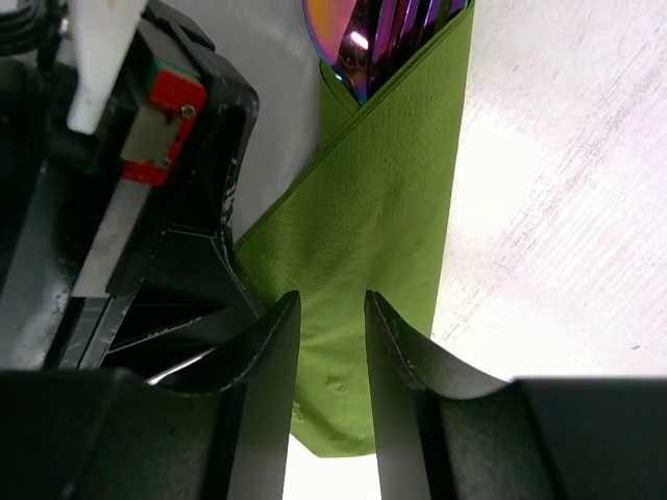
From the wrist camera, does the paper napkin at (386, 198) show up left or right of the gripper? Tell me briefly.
Going by the photo, right.
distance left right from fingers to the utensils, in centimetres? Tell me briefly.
Just about 1.3 cm right.
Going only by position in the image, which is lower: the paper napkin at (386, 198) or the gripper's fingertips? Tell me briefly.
The gripper's fingertips are lower in the image.
